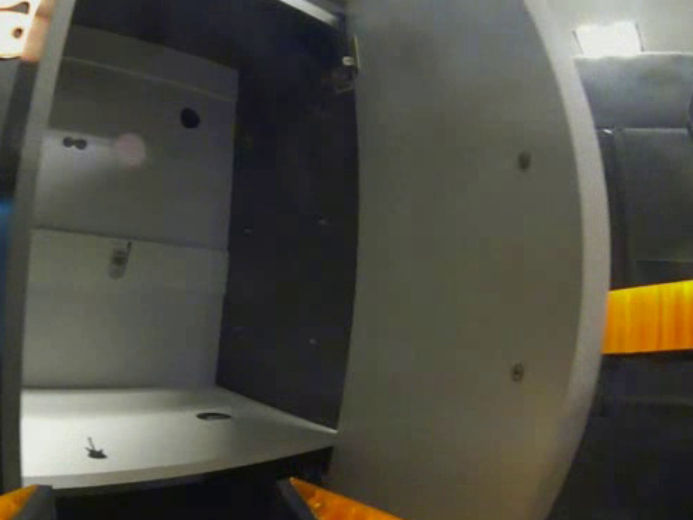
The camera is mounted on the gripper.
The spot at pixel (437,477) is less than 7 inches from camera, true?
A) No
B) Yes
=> A)
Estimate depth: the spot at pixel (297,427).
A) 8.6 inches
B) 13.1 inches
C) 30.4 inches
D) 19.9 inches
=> D)
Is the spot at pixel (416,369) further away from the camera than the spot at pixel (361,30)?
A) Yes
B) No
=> B)
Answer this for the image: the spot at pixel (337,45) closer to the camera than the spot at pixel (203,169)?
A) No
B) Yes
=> B)
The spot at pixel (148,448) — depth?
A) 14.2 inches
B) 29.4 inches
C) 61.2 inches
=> A)
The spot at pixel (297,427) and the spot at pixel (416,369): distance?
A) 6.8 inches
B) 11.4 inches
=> A)
